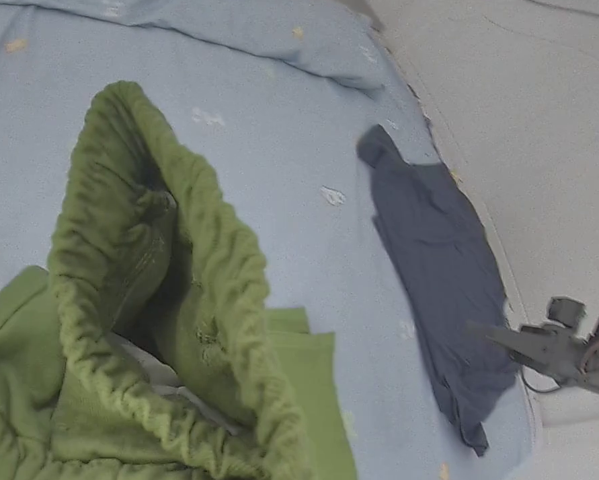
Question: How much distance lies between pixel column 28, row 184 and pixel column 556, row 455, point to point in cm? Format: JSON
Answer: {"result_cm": 112.3}

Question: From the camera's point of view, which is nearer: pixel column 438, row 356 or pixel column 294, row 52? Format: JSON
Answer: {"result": "pixel column 438, row 356"}

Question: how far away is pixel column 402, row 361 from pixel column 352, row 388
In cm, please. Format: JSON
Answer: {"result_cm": 12.1}

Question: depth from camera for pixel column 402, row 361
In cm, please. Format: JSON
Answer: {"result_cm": 50.2}

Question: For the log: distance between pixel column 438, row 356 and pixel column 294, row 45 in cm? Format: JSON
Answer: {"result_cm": 66.5}

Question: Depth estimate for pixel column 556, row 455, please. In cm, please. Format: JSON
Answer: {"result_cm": 63.4}

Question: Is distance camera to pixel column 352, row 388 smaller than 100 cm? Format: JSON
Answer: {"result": true}

